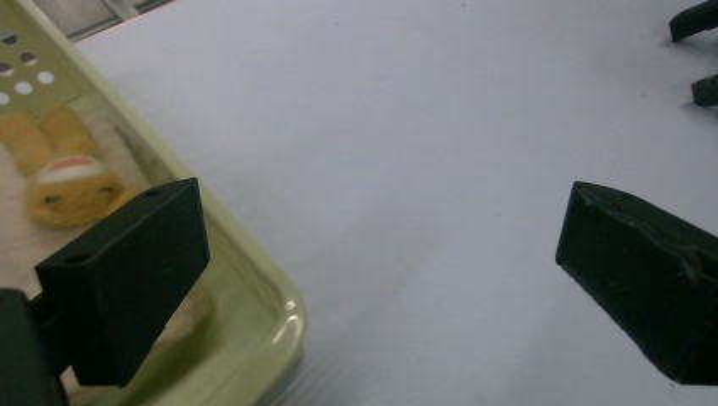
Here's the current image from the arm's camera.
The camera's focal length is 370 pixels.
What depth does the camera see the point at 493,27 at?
32.9 cm

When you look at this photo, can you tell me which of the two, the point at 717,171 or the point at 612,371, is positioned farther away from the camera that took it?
The point at 717,171

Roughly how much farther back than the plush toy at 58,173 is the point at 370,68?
13.2 cm

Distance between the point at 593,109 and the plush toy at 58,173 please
33.9 cm

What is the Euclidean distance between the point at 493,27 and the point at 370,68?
12.5 cm

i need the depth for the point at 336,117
27.1 cm

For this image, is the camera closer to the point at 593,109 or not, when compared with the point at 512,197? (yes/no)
No

